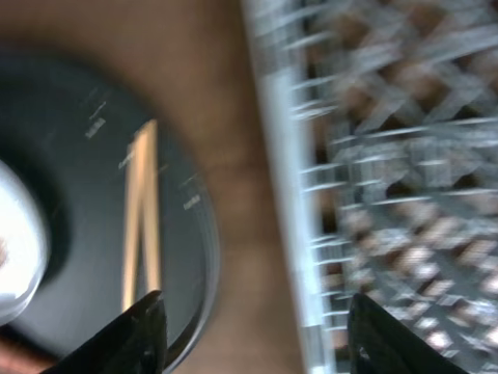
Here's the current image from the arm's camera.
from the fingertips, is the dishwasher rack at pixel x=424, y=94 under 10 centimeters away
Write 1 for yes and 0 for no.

0

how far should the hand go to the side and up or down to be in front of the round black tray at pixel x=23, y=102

Left by 21.5 centimeters; up by 1.3 centimeters

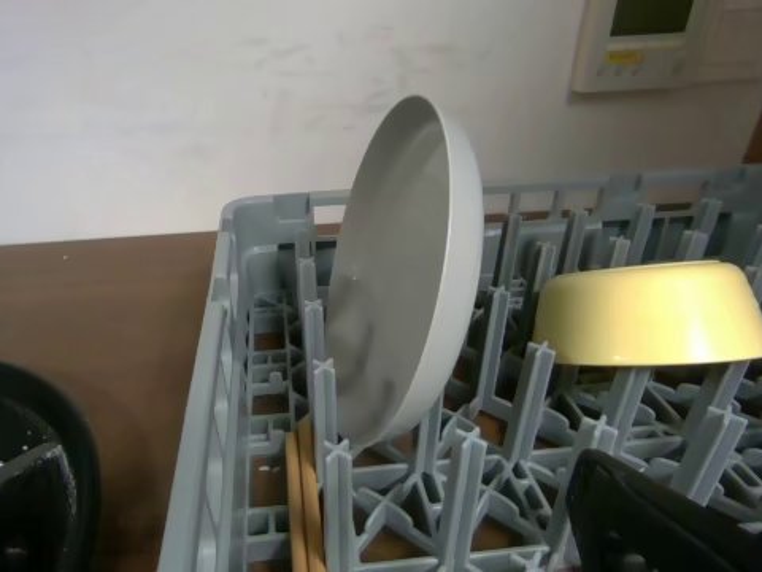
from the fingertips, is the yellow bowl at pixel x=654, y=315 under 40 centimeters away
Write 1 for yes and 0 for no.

1

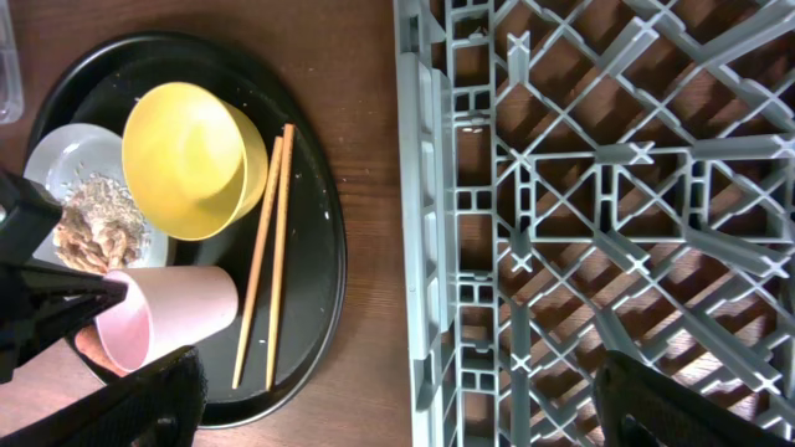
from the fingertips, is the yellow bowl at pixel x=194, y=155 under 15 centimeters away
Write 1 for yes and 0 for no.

0

